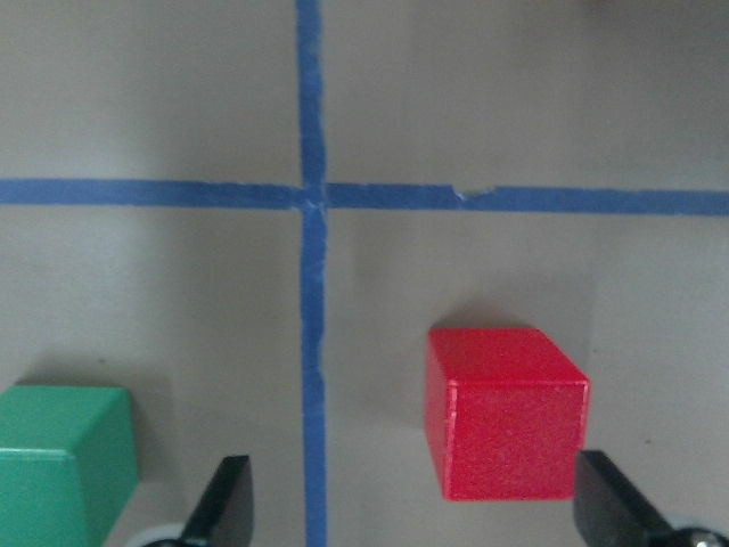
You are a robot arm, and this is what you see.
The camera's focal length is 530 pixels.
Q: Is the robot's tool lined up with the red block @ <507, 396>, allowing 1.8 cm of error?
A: Nope
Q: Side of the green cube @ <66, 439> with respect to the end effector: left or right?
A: Left
